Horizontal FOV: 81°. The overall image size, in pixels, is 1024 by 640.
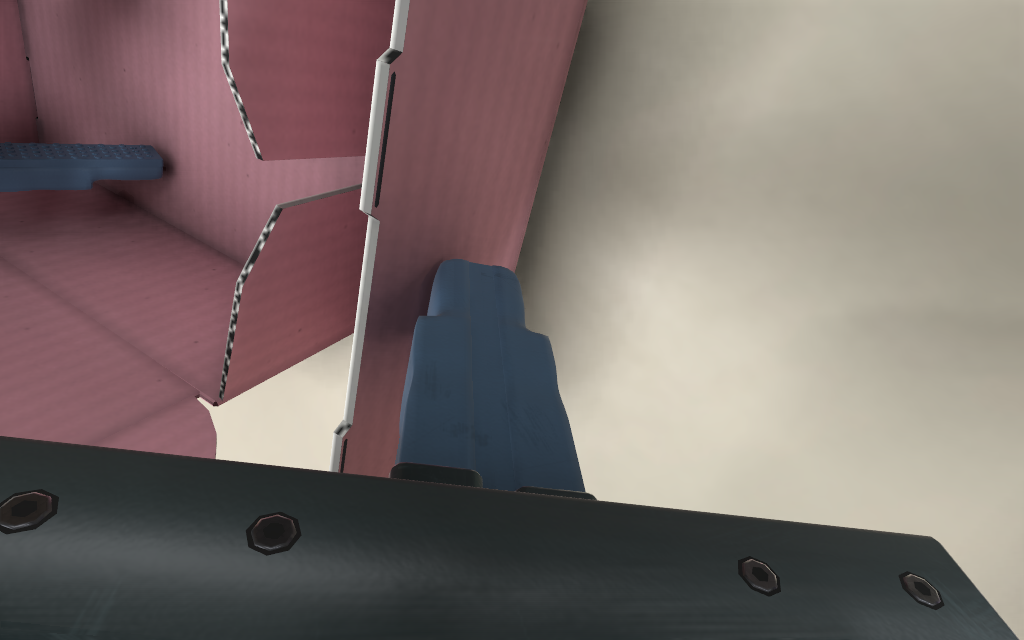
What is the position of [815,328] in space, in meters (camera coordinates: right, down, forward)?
(0.090, 0.003, 0.178)

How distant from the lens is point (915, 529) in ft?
0.606

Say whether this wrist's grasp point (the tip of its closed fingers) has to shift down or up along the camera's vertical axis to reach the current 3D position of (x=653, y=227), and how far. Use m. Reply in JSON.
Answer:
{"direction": "up", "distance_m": 0.024}

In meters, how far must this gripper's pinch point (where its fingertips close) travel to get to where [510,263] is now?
0.037

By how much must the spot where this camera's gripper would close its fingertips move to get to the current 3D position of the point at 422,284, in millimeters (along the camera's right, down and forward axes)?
(-11, -3, -10)

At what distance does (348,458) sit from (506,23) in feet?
0.349

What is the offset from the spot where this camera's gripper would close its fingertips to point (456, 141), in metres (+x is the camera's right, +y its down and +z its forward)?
(-0.002, -0.032, -0.024)

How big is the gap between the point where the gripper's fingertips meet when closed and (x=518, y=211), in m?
0.035

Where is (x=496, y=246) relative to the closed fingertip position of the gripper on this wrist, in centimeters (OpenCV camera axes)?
(0.6, -1.5, 1.8)

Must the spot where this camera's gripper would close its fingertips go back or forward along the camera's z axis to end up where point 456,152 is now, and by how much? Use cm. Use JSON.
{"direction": "back", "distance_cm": 2.2}

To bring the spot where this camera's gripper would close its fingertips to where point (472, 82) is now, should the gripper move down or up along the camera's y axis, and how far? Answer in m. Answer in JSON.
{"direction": "up", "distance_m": 0.043}

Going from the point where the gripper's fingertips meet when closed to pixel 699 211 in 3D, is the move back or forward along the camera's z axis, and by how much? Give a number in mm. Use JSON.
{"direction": "forward", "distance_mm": 31}

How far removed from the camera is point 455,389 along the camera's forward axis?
10.1cm

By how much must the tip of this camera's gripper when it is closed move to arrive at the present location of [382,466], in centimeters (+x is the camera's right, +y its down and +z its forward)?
(-2.6, 4.7, 1.6)

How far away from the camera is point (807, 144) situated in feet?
0.535

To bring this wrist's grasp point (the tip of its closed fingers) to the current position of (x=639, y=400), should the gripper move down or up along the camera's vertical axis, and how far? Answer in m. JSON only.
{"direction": "down", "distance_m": 0.035}

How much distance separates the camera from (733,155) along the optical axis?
0.173 metres

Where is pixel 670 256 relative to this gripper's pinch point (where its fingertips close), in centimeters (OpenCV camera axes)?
(6.1, -1.5, 4.0)

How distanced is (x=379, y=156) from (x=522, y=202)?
0.071 metres
